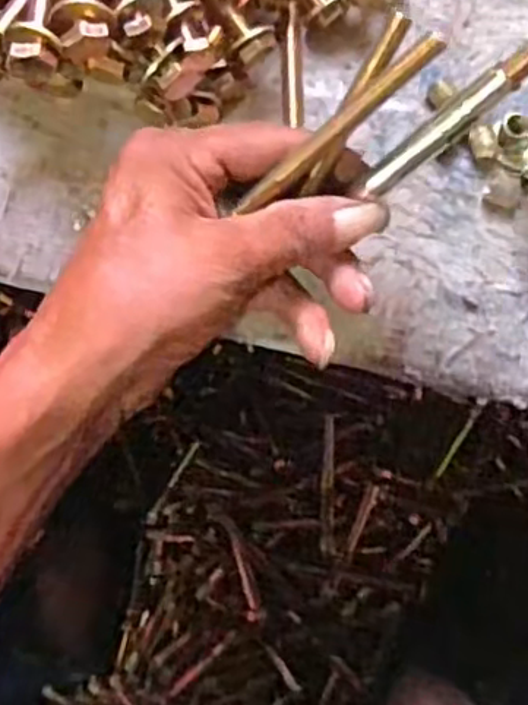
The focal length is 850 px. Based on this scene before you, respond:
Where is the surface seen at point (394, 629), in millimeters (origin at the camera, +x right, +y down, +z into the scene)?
(102, 213, 719)

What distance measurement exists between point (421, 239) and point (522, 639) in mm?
520

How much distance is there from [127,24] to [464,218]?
6.68 inches

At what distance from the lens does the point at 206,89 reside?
0.362 meters

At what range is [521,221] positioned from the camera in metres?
0.376

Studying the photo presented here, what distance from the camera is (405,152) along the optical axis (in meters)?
0.294

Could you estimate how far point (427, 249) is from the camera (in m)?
0.370

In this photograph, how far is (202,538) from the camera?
28.17 inches

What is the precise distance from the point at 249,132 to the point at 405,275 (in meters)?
0.103

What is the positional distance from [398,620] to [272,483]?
5.85 inches

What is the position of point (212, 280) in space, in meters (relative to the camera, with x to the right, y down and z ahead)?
(-0.017, -0.024, 0.271)

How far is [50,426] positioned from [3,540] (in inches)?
1.84

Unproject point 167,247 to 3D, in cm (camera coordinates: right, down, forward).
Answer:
(-3.1, -3.4, 27.1)

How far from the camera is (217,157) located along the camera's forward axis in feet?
0.950

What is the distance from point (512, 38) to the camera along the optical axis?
38.2cm

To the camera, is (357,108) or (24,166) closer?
(357,108)

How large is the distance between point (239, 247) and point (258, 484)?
0.441 m

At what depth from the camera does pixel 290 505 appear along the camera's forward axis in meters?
0.693

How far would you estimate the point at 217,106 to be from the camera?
14.33 inches
